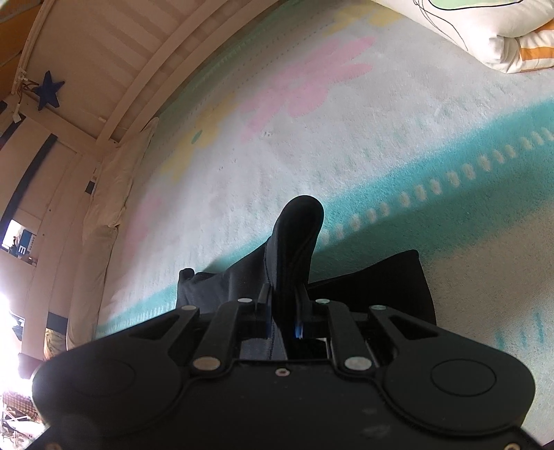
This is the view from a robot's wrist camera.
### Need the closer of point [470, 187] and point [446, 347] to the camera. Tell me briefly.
I'd say point [446, 347].

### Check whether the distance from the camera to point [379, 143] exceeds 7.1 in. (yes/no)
Yes.

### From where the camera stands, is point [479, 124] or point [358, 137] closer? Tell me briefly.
point [479, 124]

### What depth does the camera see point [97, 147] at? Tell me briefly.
The camera is 47.8 in from point [97, 147].

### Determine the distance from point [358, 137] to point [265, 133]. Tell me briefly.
They're about 7.9 in apart.

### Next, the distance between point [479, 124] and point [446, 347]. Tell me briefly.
10.3 in

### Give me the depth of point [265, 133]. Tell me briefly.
Depth: 17.5 in.

